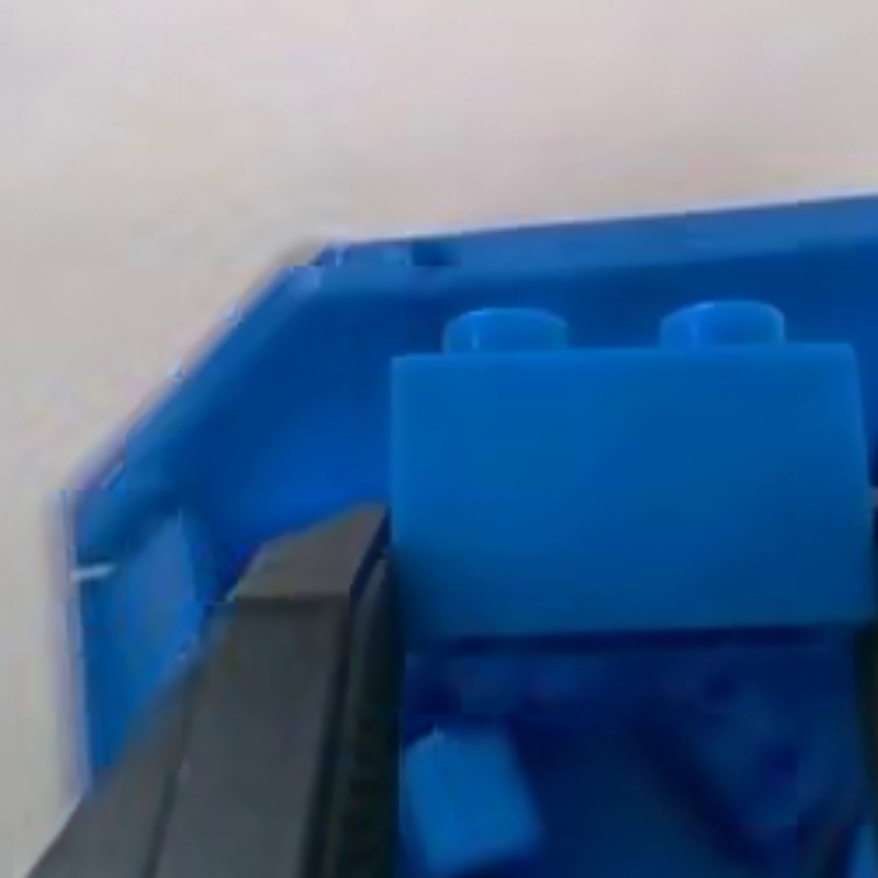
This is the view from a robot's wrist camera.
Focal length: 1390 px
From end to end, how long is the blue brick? ~32 mm
